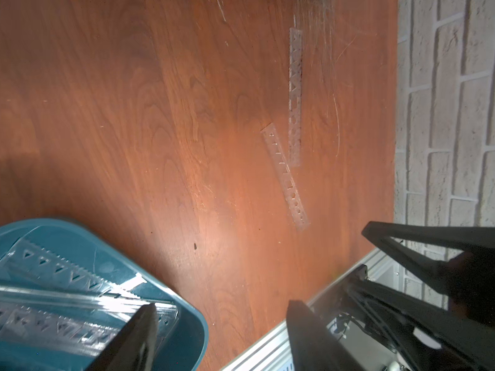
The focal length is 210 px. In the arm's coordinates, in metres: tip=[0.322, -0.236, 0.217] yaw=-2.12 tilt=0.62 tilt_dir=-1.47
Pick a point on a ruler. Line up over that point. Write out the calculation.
Ruler: pixel (269, 133)
Spot straight below the gripper: (147, 216)
Gap right in the image ≈ 0.194 m
Gap up in the image ≈ 0.110 m
Image right, in the arm's axes = (cos(yaw), sin(yaw)) = (cos(-2.12), sin(-2.12)) = (-0.522, -0.853)
Image up, in the arm's axes = (-sin(yaw), cos(yaw)) = (0.853, -0.522)
Move = gap right · image right + gap up · image up = 0.194 · (-0.522, -0.853) + 0.110 · (0.853, -0.522) = (-0.007, -0.223) m
New position = tip + move = (0.322, -0.236) + (-0.007, -0.223) = (0.315, -0.459) m
Distance to move = √((-0.007)² + (-0.223)²) = 0.223 m
Lined up before moving (within 0.02 m)? 0.223 ≥ 0.02, so no
